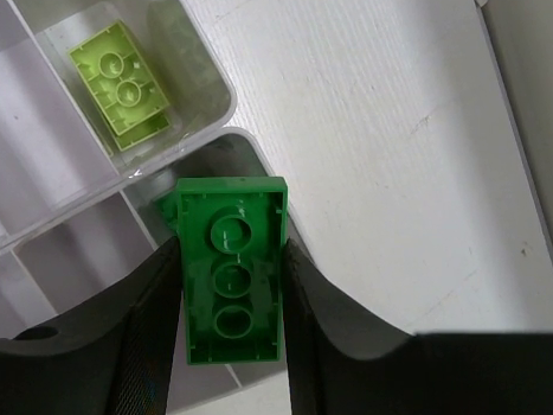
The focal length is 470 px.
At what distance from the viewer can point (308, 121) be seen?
30.4 centimetres

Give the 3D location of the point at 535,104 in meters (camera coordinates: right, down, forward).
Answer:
(0.193, -0.076, 0.351)

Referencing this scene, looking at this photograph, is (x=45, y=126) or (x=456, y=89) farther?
(x=456, y=89)

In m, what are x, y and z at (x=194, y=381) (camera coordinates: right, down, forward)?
(-0.035, 0.075, 0.199)

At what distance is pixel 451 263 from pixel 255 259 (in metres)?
0.247

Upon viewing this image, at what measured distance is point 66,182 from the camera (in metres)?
0.262

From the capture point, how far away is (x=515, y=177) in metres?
0.356

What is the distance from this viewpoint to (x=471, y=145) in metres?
0.342

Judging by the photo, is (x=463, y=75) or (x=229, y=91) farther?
(x=463, y=75)

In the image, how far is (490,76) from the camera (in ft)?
1.117

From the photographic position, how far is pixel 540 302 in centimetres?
37.6

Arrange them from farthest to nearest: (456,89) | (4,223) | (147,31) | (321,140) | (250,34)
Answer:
1. (456,89)
2. (321,140)
3. (250,34)
4. (4,223)
5. (147,31)

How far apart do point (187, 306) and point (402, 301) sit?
23.0cm

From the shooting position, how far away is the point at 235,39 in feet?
0.932

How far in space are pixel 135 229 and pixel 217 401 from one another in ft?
0.419

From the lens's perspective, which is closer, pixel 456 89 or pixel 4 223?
pixel 4 223

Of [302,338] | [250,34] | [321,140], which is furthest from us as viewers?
[321,140]

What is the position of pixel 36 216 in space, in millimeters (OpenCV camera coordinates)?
(-138, 5, 258)

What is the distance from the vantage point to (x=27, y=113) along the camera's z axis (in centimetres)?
25.3

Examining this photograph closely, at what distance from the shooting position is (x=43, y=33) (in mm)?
250

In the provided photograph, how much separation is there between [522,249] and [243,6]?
0.900 ft

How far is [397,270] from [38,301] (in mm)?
236

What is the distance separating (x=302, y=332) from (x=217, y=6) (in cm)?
24.2
